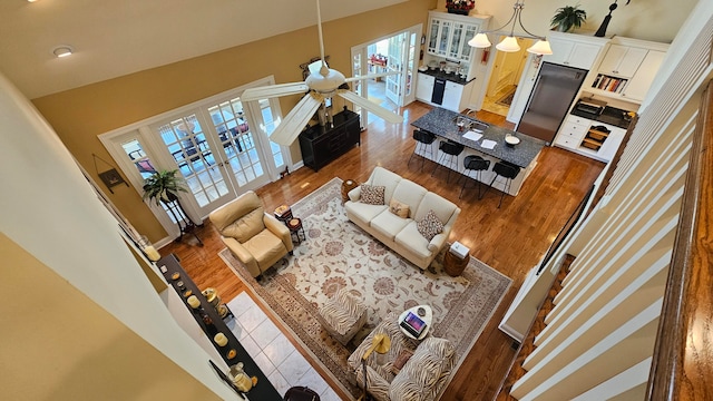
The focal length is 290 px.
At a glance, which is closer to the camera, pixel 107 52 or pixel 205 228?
pixel 107 52

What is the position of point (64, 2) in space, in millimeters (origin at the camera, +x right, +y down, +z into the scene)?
(-2304, -1558, 2287)

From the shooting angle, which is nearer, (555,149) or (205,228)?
(205,228)

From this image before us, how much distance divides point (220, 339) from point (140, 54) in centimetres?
325

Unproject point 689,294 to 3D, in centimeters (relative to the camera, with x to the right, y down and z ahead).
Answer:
(59, 17, 51)

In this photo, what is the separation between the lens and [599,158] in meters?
6.21

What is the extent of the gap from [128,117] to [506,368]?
5.63 metres

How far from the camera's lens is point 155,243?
185 inches

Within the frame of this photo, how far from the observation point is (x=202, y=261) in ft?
15.1

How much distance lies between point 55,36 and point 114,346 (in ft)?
11.1

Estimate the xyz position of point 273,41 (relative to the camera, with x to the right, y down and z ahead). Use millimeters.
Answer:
(-1320, -2525, 4617)

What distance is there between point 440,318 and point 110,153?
485cm

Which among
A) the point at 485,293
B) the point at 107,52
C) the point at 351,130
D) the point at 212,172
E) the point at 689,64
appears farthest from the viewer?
the point at 351,130

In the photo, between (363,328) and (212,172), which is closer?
(363,328)

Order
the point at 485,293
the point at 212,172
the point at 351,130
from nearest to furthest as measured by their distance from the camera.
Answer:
the point at 485,293, the point at 212,172, the point at 351,130

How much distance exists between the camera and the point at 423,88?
8242 mm

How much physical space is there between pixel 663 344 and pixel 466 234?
4627mm

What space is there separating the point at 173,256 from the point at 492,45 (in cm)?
771

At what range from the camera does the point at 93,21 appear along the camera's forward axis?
101 inches

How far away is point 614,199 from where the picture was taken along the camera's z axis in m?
2.11

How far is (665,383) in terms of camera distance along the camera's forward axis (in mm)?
447

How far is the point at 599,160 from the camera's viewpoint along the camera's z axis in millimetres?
6246

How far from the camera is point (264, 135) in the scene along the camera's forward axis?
5359mm
